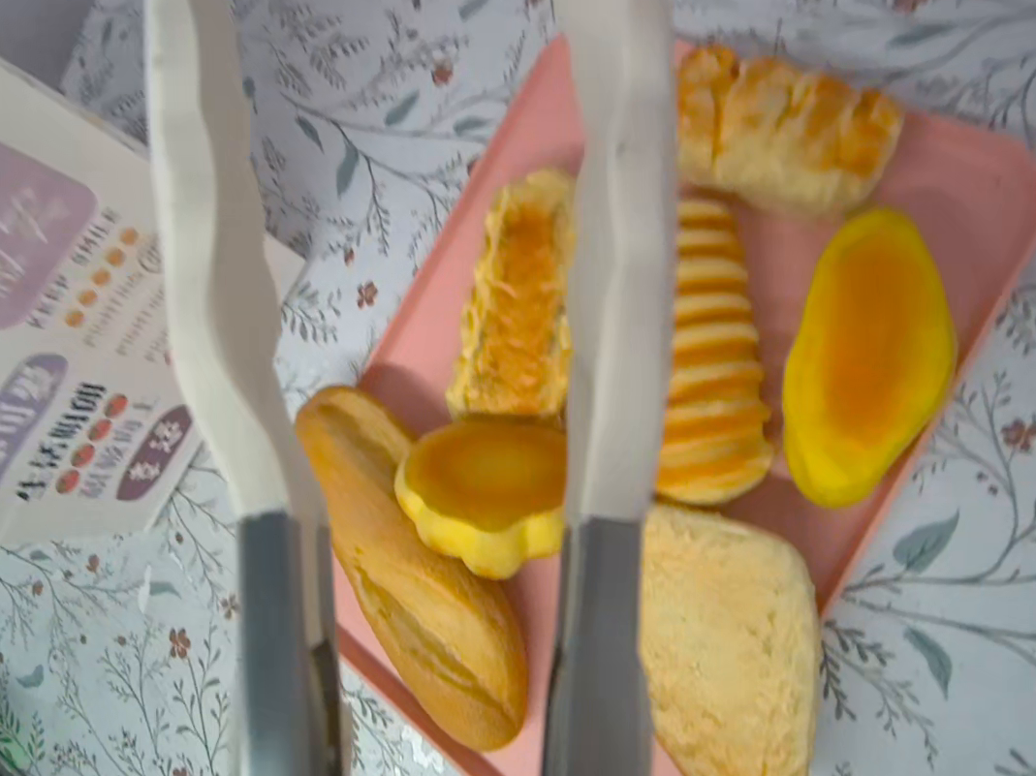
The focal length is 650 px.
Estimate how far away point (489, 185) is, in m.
0.41
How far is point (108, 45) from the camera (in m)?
0.59
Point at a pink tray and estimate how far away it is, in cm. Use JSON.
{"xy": [963, 179], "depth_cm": 30.9}
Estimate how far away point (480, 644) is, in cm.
31.3
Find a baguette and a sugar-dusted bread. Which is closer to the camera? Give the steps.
Baguette: at (440, 615), depth ≈ 31.6 cm
Sugar-dusted bread: at (731, 615), depth ≈ 27.1 cm
Depths: 27.1 < 31.6
Answer: sugar-dusted bread
